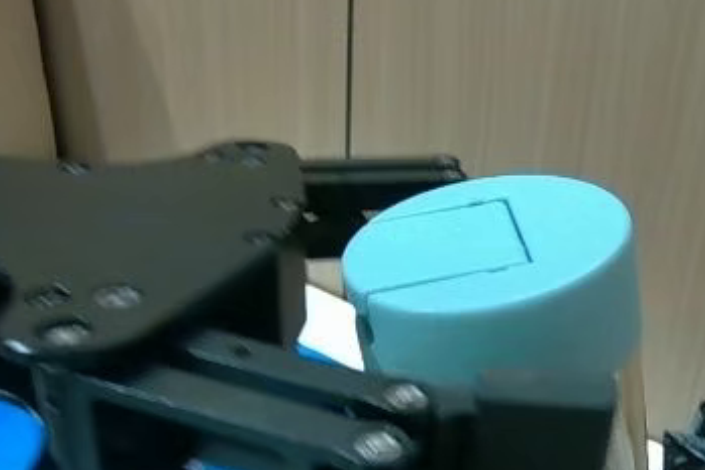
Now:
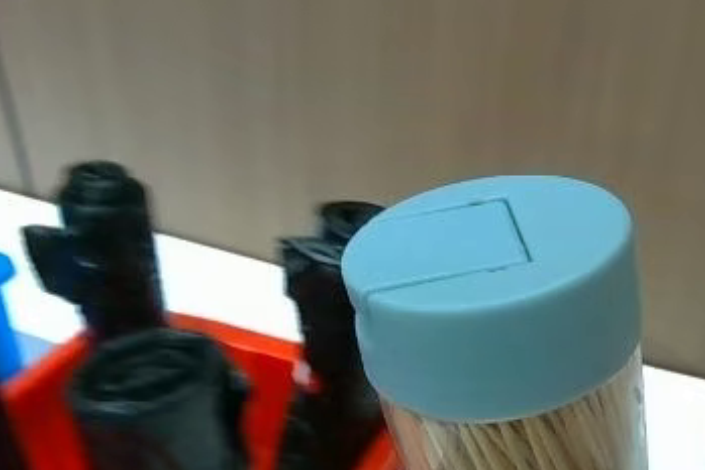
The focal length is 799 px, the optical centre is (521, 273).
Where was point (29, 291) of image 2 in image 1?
hidden
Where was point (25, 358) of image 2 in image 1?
hidden
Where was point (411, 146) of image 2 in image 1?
out of view
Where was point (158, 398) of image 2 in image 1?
out of view
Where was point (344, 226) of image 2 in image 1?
out of view
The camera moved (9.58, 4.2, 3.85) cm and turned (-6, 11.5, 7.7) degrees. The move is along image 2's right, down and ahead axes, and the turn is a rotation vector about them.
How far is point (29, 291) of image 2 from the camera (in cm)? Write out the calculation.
Same point in image 1: hidden, so can't triangulate
Depth ≈ 53.8 cm
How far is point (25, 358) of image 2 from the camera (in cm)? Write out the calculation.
Same point in image 1: hidden, so can't triangulate
Depth ≈ 48.9 cm
